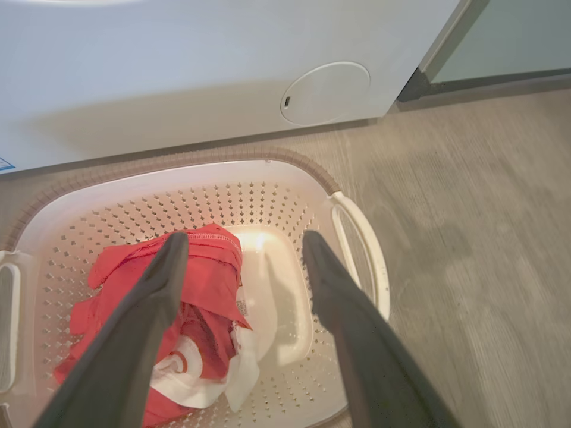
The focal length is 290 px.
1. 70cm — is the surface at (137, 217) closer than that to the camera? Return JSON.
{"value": true}
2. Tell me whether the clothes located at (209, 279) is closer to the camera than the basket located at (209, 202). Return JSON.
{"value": true}
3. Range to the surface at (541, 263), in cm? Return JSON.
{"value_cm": 42.5}
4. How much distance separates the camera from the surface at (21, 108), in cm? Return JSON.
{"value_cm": 26.7}
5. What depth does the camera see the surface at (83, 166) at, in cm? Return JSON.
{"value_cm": 40.2}
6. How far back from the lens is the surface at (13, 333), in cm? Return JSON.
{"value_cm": 21.2}
